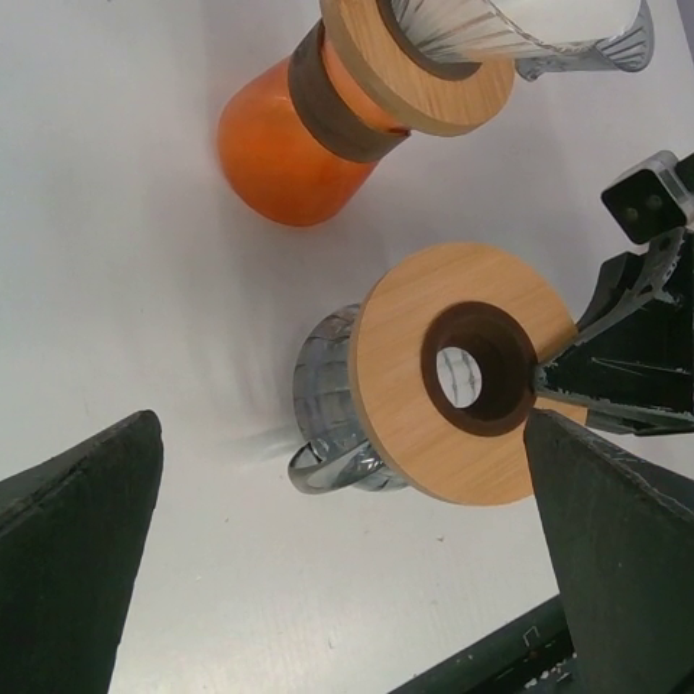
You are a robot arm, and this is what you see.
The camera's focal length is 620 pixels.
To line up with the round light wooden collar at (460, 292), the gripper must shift right.
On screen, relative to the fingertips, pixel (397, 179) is higher.
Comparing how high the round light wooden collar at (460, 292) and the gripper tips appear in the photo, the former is higher.
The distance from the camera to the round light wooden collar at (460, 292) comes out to 28.8 centimetres.
